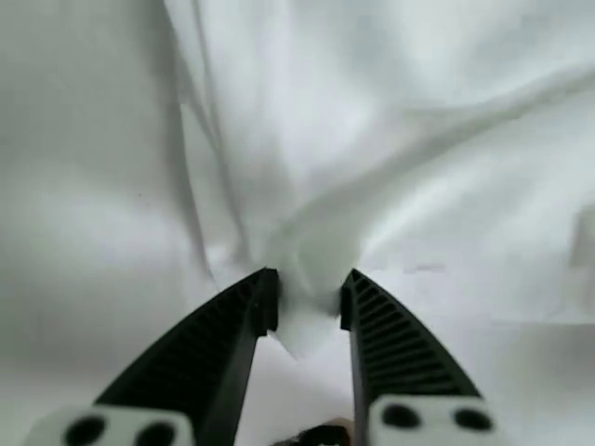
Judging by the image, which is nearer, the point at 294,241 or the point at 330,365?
the point at 294,241

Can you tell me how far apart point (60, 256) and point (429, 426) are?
0.430 feet

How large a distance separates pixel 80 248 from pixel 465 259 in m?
0.137

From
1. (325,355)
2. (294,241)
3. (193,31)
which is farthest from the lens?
(325,355)

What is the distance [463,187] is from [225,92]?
8.4 centimetres

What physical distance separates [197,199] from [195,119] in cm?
2.7

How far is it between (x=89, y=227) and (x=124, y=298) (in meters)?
0.031

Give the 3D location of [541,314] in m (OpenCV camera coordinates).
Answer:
(0.098, 0.037, 0.169)

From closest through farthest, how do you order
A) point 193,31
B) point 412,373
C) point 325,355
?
1. point 412,373
2. point 193,31
3. point 325,355

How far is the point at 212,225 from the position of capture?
14.2cm

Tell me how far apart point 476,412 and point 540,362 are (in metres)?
0.132

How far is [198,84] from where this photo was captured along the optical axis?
0.119 meters

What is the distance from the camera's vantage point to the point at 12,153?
0.421 feet

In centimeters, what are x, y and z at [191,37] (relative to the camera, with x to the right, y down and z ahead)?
(-2.9, -5.0, 11.3)

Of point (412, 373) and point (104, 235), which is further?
point (104, 235)

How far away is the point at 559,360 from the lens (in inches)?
7.14

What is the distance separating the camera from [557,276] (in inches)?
6.35

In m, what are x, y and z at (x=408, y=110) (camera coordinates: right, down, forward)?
(0.035, -0.036, 0.133)

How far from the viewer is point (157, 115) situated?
4.87 inches

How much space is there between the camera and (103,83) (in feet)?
0.390

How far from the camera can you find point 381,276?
0.155 m

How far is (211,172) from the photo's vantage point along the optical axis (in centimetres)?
13.3

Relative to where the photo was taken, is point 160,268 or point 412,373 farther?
point 160,268
